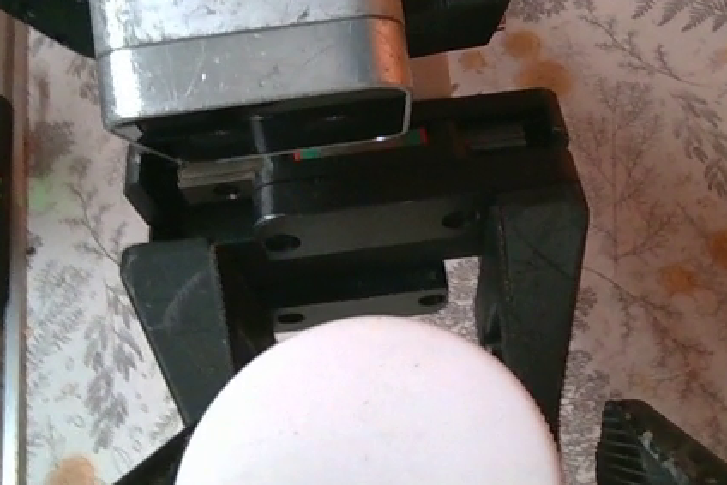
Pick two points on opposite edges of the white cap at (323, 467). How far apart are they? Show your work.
Actual size ≈ 3.8 cm
Edge pixels: (180, 467), (559, 467)
Size in pixels = 559 - 180 = 379 px
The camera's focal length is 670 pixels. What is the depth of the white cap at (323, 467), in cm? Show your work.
Distance from the camera = focal length · actual size / size in pixels = 670 · 3.8 / 379 = 6.7 cm
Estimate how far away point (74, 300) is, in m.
0.438
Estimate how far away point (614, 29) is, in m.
0.502
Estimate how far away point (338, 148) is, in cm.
14.5
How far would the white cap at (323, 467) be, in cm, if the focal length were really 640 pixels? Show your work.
Distance from the camera = focal length · actual size / size in pixels = 640 · 3.8 / 379 = 6.4 cm
